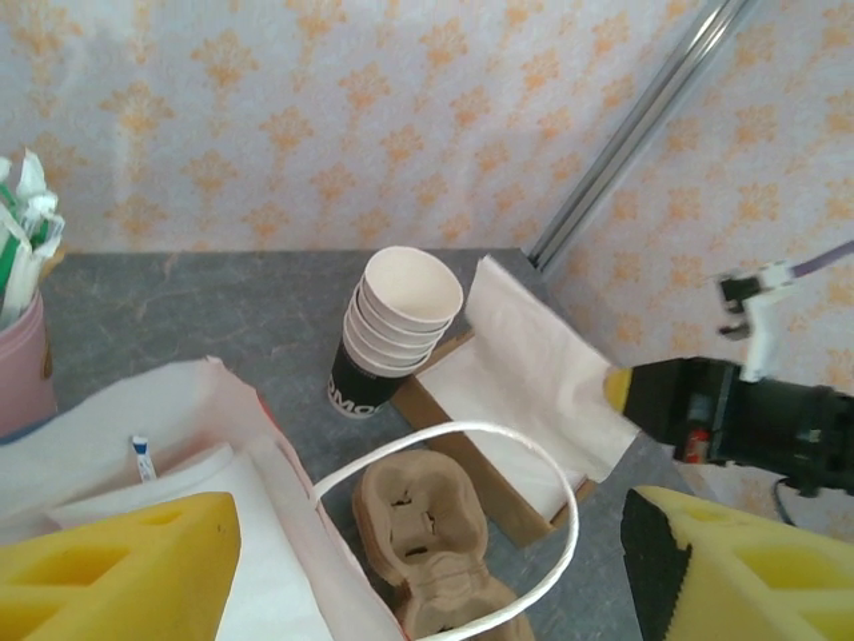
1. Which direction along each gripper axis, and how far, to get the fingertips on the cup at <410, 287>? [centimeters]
Left by 1.6 centimetres, down by 10.1 centimetres, forward by 35.6 centimetres.
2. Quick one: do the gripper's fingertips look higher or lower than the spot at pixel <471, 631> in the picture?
Higher.
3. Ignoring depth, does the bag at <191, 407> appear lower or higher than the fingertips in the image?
Higher.
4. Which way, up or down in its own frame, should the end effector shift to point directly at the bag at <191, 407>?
Down.
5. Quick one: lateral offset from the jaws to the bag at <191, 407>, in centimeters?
Left by 10.4 centimetres.
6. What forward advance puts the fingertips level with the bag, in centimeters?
12.0 centimetres.
